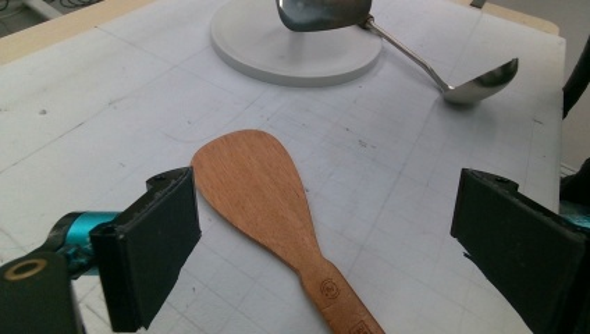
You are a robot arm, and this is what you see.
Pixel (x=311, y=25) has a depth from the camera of 28.9cm.
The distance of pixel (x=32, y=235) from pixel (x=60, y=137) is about 9.1cm.
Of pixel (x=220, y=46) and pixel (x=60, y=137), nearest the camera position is pixel (x=60, y=137).
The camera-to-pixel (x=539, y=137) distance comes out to 29.9cm.
